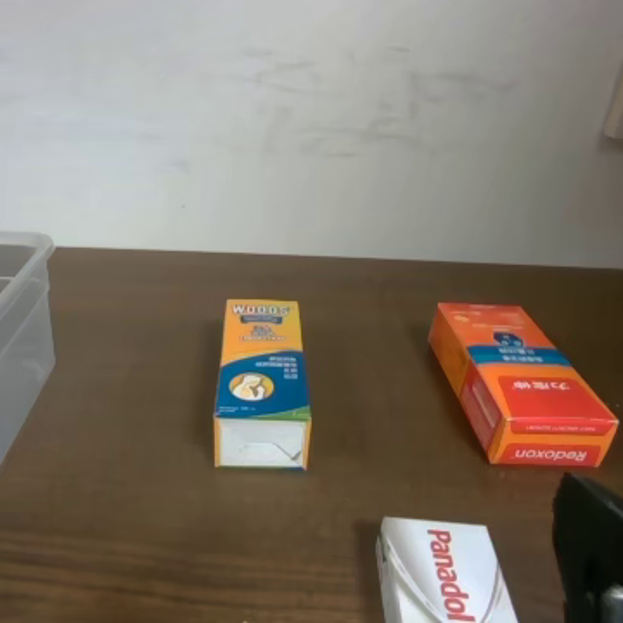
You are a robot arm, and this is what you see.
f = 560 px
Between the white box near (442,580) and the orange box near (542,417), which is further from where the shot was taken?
The orange box, by depth.
